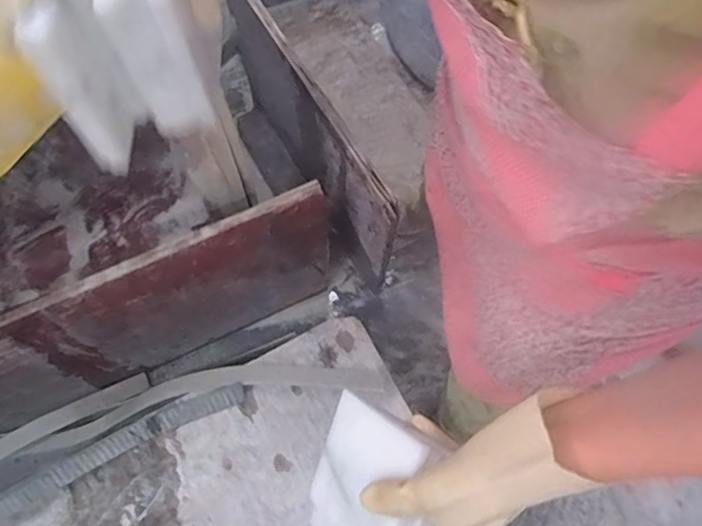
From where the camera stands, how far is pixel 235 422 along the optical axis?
2.734ft

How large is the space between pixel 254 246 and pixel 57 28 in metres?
0.587

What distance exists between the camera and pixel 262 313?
108.8 cm

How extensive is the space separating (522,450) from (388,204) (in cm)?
53.1

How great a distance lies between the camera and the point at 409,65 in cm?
136.9

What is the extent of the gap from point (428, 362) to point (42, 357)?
0.692m

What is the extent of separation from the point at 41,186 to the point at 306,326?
56.1 cm

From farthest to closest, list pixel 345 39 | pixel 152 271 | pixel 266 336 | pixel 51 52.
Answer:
pixel 345 39
pixel 266 336
pixel 152 271
pixel 51 52

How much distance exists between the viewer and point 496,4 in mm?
222

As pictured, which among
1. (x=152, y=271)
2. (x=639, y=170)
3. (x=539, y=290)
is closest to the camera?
(x=639, y=170)

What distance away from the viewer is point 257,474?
821 mm

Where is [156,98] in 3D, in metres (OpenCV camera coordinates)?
(-0.116, -0.098, 0.321)

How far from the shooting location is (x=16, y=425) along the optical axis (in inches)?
40.23

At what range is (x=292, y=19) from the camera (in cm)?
147.4

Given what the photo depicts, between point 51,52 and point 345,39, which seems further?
point 345,39

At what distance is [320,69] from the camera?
137.1cm

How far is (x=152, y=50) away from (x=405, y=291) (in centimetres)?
89.5

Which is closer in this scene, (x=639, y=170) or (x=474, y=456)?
(x=639, y=170)

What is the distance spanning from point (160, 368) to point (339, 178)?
489 millimetres

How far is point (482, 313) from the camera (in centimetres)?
62.7

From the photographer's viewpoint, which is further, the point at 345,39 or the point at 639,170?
the point at 345,39

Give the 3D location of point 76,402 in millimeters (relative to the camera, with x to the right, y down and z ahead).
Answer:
(-515, 262, 998)

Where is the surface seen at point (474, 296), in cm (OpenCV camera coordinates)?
(14.3, 3.9, 64.7)
